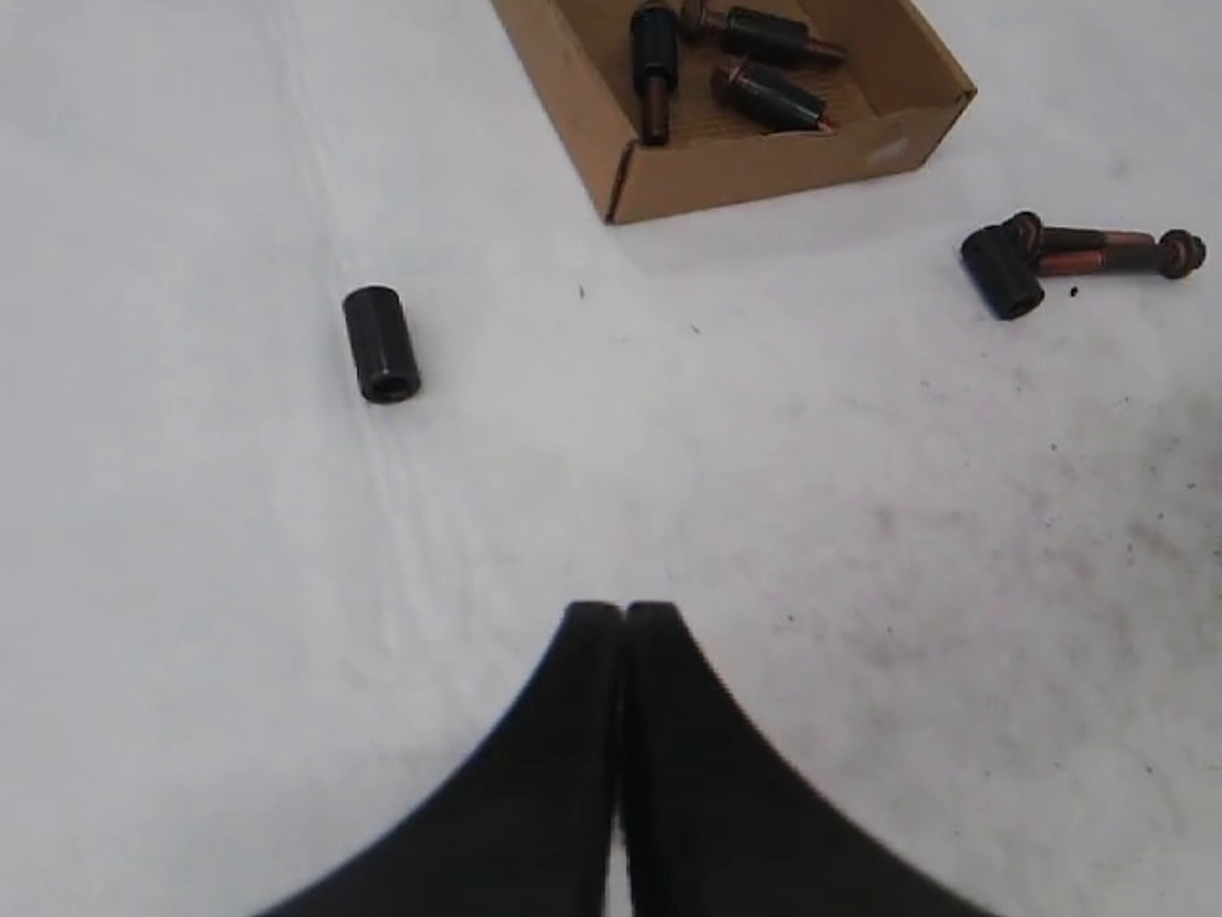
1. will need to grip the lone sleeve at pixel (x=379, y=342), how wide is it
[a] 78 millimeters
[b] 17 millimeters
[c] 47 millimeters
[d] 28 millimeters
[b]
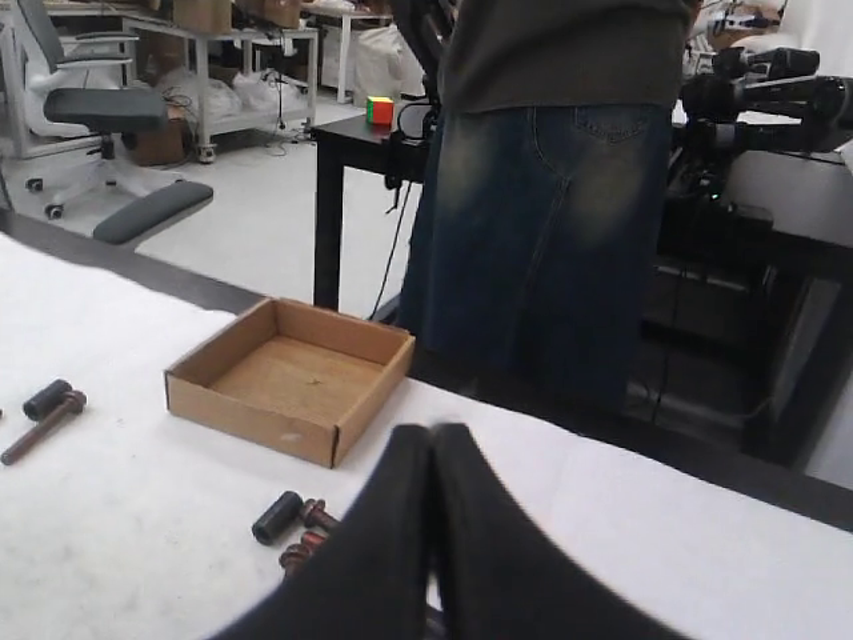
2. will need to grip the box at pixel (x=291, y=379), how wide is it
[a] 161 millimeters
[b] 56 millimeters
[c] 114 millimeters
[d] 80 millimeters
[a]
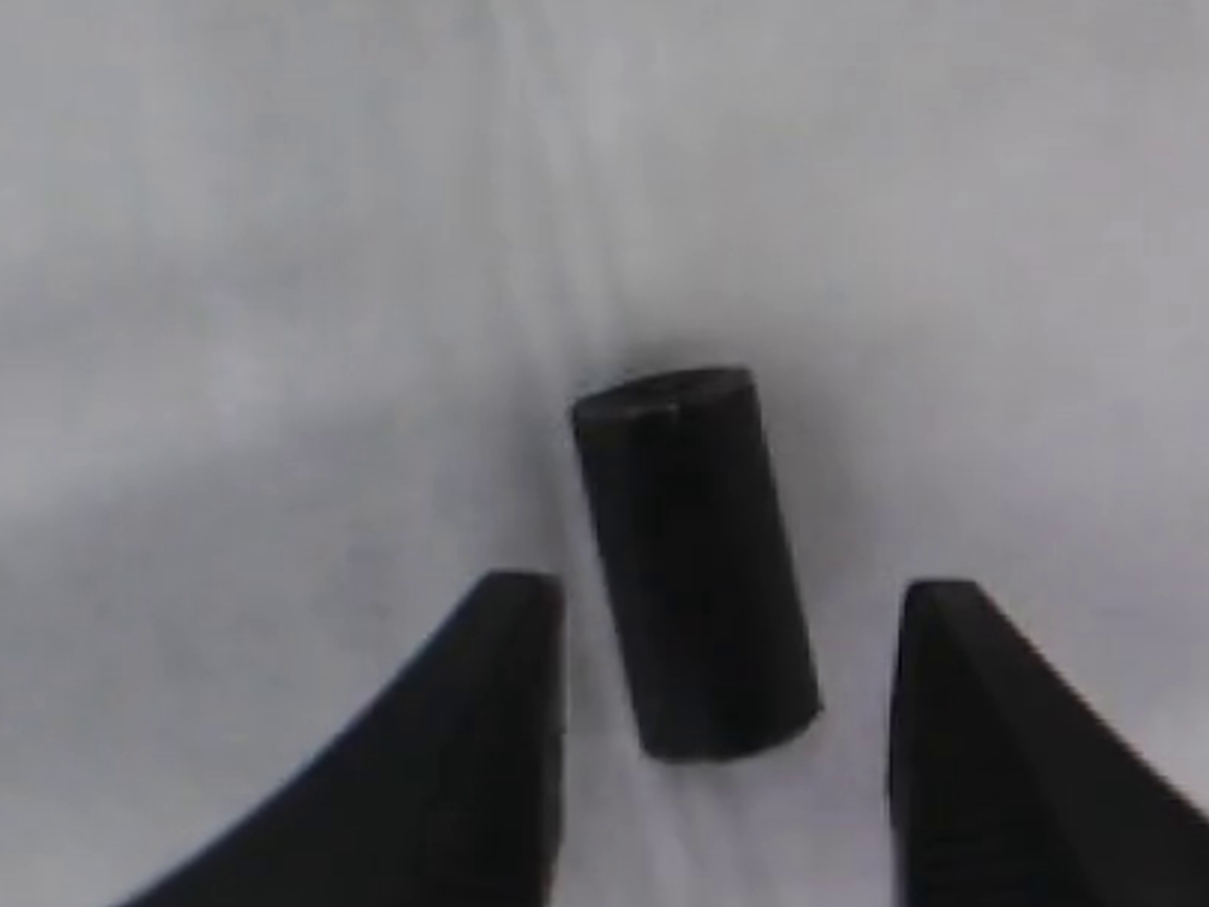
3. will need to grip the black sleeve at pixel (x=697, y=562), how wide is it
17 millimeters.
